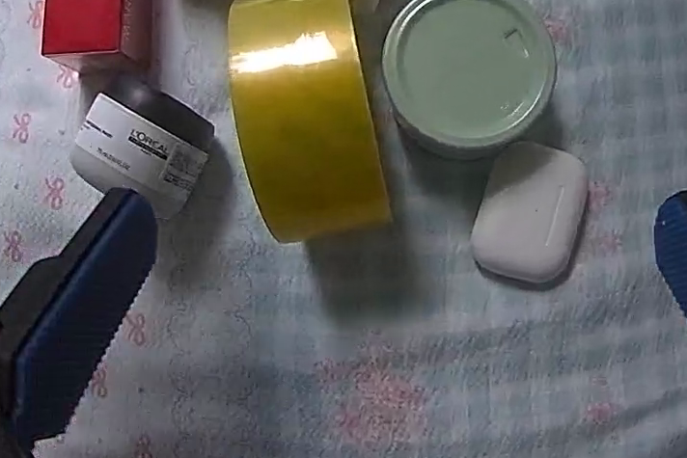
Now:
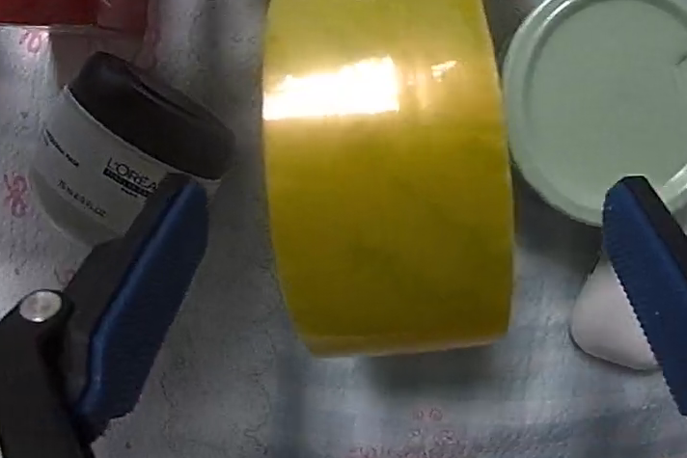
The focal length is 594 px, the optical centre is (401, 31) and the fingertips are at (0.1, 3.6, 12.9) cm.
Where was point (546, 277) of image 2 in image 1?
[448, 215]
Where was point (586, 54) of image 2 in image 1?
[439, 38]
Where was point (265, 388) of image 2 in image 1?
[247, 321]
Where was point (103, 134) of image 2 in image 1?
[128, 114]
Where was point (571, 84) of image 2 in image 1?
[430, 58]
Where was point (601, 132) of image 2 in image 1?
[457, 90]
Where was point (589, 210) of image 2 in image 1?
[452, 140]
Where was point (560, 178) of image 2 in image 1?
[429, 121]
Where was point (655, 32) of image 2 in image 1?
[487, 18]
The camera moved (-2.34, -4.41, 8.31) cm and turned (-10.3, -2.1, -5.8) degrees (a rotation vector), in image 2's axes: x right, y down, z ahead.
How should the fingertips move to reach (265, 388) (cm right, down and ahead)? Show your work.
In image 1: (247, 321)
Lens distortion: too large to triangulate
Depth by eye ≈ 16.8 cm
Right of the camera ≈ -4.5 cm
Down from the camera ≈ 11.9 cm
Offset = (right, down, depth) − fingertips = (-4.5, 11.9, 16.8) − (0.1, 3.6, 12.9) = (-4.6, 8.3, 3.9) cm
Would closing now pinch that exact spot? no
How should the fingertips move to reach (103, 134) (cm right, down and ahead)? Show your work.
In image 1: (128, 114)
Lens distortion: large, but it has little effect on this depth
Corrected for the turn = (128, 114) rotated by (10.3, 2.1, 5.8) degrees = (154, -20)
Shift in y = -20 − 134 = -154 px
Pixels from centre = -20 − 31 = -51 px
Depth = (focal length × move down − pixels from centre × move ahead) ÷ shift = (594 × (-4.41) − (-51) × 8.31) ÷ (-154) = (-2619.54 − (-423.81)) ÷ (-154) = -2195.73 ÷ (-154) = 14.3 cm
Right of the camera ≈ -8.0 cm
Down from the camera ≈ 2.8 cm
Offset = (right, down, depth) − fingertips = (-8.0, 2.8, 14.3) − (0.1, 3.6, 12.9) = (-8.1, -0.8, 1.4) cm
Would closing now pinch that exact spot? no
